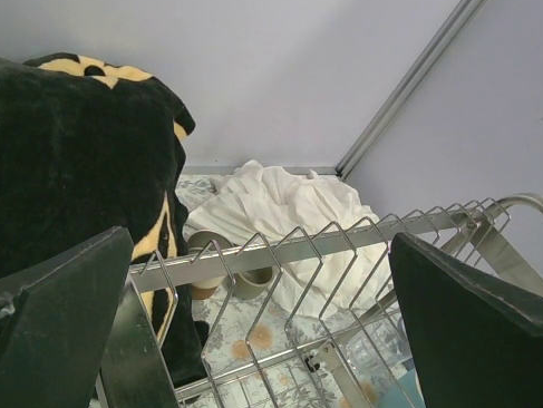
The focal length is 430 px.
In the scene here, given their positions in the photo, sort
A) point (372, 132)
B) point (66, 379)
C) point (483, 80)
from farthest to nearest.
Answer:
point (372, 132) > point (483, 80) > point (66, 379)

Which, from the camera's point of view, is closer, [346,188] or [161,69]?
[161,69]

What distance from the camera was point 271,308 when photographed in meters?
0.70

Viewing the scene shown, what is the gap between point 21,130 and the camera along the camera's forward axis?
37.7 centimetres

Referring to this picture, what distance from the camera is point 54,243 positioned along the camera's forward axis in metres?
0.37

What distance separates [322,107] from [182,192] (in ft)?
1.11

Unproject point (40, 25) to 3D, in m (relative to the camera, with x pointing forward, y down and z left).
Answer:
(0.527, -0.224, 0.289)

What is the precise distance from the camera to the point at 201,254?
0.25 m

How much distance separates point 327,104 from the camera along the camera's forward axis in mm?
890

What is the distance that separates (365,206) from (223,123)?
1.251 ft

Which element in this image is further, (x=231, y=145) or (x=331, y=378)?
(x=231, y=145)

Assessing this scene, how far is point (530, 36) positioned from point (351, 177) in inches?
19.44

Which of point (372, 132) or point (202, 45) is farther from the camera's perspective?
point (372, 132)

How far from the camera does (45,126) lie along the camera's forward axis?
1.289 ft

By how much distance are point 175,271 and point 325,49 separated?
2.075 ft

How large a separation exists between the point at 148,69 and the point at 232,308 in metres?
0.38

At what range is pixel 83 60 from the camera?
21.81 inches

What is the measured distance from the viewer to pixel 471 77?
32.68 inches

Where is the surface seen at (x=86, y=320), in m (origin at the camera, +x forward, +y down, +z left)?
(0.117, 0.031, 0.050)

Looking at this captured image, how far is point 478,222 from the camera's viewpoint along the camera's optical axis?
416 millimetres

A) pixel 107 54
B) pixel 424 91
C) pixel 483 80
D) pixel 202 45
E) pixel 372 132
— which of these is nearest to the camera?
pixel 107 54

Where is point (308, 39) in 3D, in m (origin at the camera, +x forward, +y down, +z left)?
(0.731, -0.281, -0.063)

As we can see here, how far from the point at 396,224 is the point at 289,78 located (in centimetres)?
49.8
